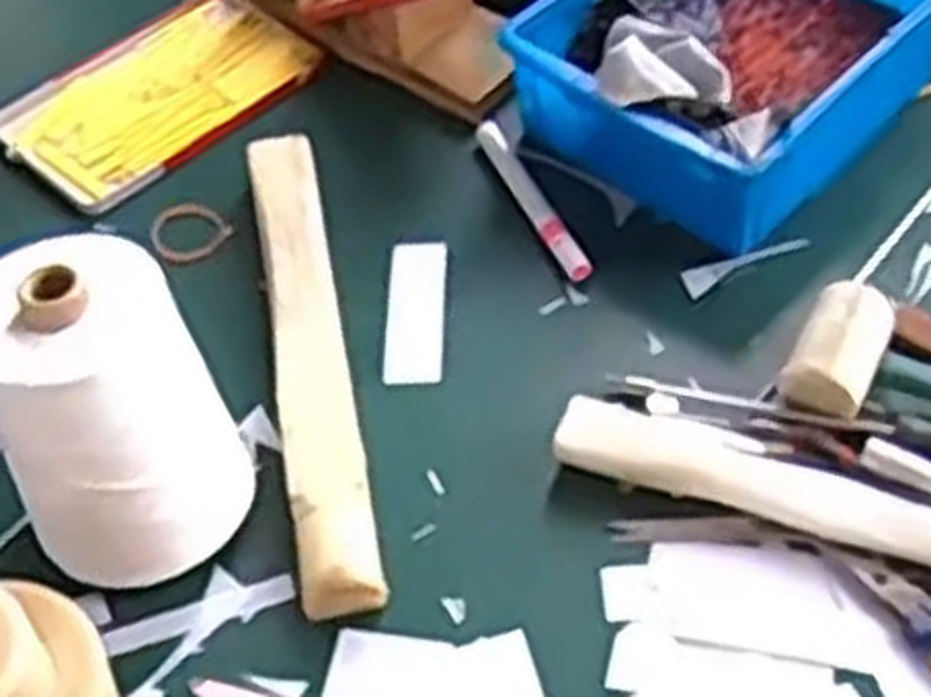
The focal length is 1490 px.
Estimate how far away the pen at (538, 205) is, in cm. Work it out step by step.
Edge pixels: (479, 124), (586, 283)
Physical size across the view: about 12.2 cm
Apparent size = sqrt((586 - 479)^2 + (283 - 124)^2) = 192 px
Depth = focal length * physical size / apparent size = 1490 * 12.2 / 192 = 94.7 cm
